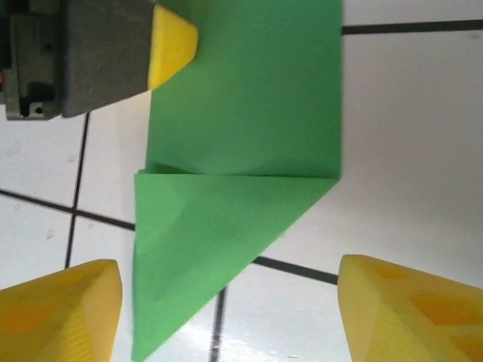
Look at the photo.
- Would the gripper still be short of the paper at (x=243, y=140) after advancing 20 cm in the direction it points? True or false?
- false
